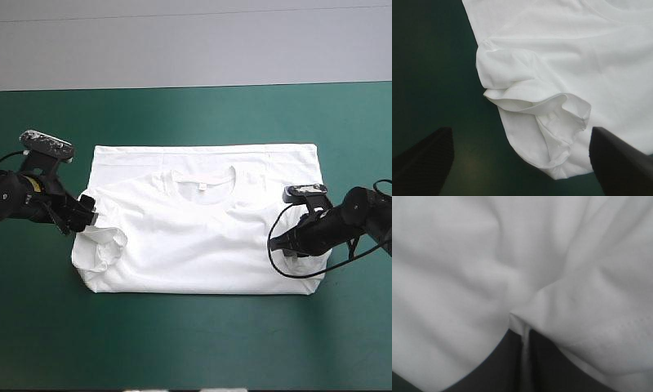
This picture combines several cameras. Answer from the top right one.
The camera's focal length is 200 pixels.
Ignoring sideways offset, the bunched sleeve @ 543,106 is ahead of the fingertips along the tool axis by 14 centimetres.
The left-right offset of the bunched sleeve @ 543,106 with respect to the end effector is 3 centimetres right.
